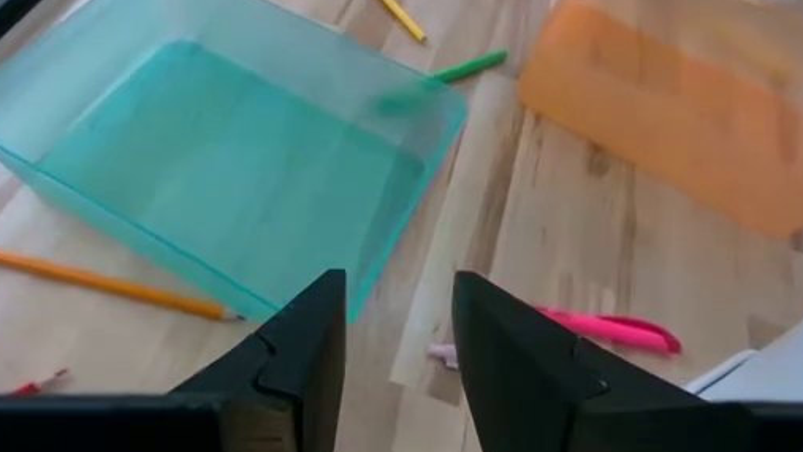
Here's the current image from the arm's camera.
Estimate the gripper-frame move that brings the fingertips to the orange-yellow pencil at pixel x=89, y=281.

left: 6.9 in, down: 3.6 in, forward: 7.0 in

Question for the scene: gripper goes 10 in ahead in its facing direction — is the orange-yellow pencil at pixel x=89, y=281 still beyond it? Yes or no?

no

